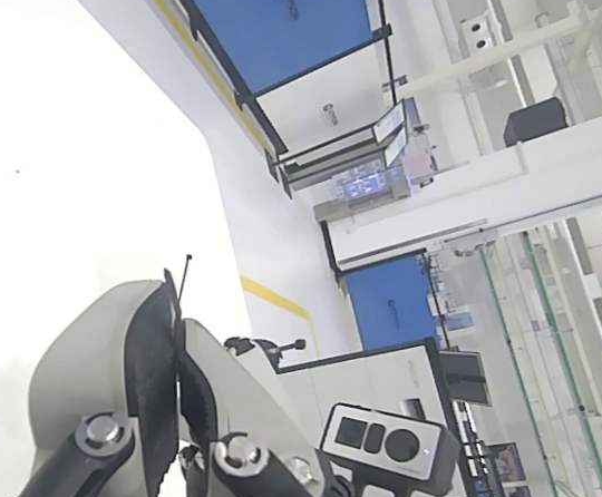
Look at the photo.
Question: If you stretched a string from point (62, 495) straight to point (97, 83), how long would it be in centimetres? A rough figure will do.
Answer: ~46 cm

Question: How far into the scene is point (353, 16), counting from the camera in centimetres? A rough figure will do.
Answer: ~294 cm

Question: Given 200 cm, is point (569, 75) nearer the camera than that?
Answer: No

